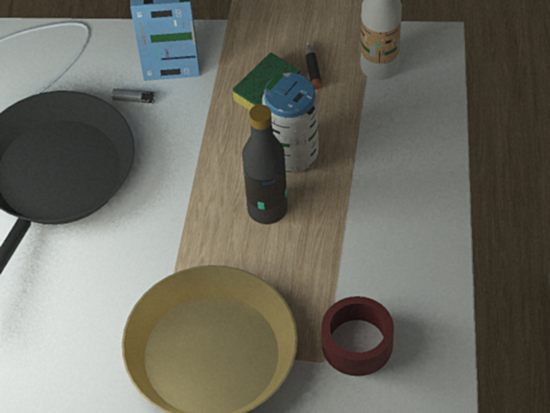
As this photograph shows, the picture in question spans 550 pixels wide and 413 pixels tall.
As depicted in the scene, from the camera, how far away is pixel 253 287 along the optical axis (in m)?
2.054

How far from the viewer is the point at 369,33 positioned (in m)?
2.202

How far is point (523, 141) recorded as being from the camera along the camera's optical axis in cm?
320.3

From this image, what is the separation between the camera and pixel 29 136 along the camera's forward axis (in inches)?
88.44

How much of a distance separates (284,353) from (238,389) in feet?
0.263

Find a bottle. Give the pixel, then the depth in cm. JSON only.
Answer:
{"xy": [264, 169], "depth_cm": 203.0}

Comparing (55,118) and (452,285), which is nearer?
(452,285)

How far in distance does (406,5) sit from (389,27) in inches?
49.96

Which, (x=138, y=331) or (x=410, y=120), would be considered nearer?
(x=138, y=331)

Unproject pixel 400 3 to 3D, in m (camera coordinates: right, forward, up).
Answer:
(0.186, 2.178, 0.301)

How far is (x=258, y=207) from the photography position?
2.113 metres

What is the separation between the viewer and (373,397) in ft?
6.520

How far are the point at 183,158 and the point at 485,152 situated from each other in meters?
1.143

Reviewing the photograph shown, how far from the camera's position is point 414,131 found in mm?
2230

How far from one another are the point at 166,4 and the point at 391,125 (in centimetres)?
38.9

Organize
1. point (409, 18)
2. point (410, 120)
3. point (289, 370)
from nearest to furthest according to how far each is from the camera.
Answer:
point (289, 370) → point (410, 120) → point (409, 18)

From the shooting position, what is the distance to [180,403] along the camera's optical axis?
1.988m

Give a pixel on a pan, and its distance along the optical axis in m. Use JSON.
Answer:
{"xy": [209, 342], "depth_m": 2.038}

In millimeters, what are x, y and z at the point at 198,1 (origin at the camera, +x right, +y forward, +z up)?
(-180, 3461, 485)
